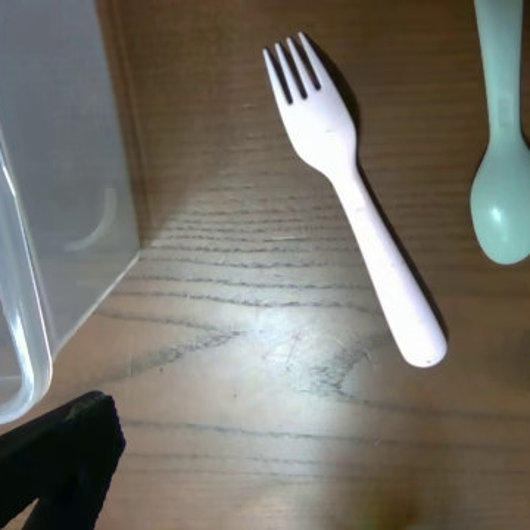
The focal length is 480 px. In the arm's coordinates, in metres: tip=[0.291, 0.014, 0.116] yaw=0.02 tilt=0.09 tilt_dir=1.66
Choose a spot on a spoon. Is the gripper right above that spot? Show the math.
Spoon: pixel (510, 196)
Where the gripper would land: (334, 246)
Gap right in the image ≈ 0.072 m
Gap up in the image ≈ 0.026 m
Image right, in the arm's axes = (cos(yaw), sin(yaw)) = (cos(0.02), sin(0.02)) = (1.000, 0.020)
Image up, in the arm's axes = (-sin(yaw), cos(yaw)) = (-0.020, 1.000)
Move = gap right × image right + gap up × image up = 0.072 × (1.000, 0.020) + 0.026 × (-0.020, 1.000) = (0.071, 0.027) m
New position = tip + move = (0.291, 0.014) + (0.071, 0.027) = (0.362, 0.041) m
Length of the move = √(0.071² + 0.027²) = 0.076 m
Lined up (within 0.02 m)? 0.076 ≥ 0.02, so no
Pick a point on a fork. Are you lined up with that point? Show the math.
Fork: pixel (314, 112)
Where the gripper would land: (334, 246)
Gap right in the image ≈ -0.009 m
Gap up in the image ≈ 0.058 m
Image right, in the arm's axes = (cos(yaw), sin(yaw)) = (cos(0.02), sin(0.02)) = (1.000, 0.020)
Image up, in the arm's axes = (-sin(yaw), cos(yaw)) = (-0.020, 1.000)
Move = gap right × image right + gap up × image up = -0.009 × (1.000, 0.020) + 0.058 × (-0.020, 1.000) = (-0.010, 0.058) m
New position = tip + move = (0.291, 0.014) + (-0.010, 0.058) = (0.281, 0.072) m
Length of the move = √((-0.010)² + 0.058²) = 0.059 m
Lined up (within 0.02 m)? 0.059 ≥ 0.02, so no
